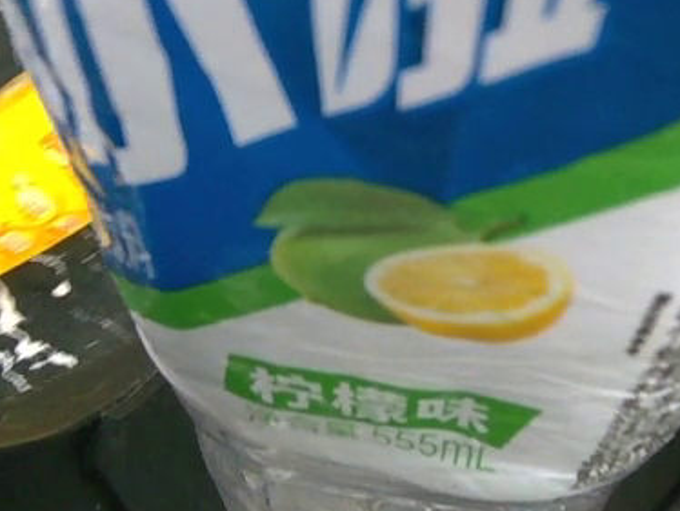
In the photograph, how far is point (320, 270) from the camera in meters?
0.061

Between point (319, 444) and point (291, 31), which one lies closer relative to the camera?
point (291, 31)

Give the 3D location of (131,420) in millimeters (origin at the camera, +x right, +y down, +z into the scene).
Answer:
(-23, 18, 84)

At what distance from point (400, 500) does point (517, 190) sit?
0.058 metres

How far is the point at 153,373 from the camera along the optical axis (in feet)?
0.313

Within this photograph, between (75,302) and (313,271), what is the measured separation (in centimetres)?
32.0

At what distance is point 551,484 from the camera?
0.085 meters

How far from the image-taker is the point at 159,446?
92 millimetres

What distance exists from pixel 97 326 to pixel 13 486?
31.0cm

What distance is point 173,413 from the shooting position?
0.314 ft

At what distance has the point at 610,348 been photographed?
0.062 m

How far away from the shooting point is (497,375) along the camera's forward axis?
6.7 centimetres

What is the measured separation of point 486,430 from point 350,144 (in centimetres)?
3.9

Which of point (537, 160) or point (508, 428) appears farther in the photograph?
point (508, 428)

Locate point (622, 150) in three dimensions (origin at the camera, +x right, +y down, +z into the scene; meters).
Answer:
(0.020, -0.007, 0.047)

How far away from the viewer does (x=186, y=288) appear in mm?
68

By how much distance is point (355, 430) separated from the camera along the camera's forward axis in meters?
0.081

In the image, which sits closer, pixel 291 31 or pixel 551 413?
pixel 291 31

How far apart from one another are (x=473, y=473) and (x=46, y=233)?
269 mm

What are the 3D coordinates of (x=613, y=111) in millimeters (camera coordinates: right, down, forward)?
(19, -10, 46)

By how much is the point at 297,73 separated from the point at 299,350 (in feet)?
0.101
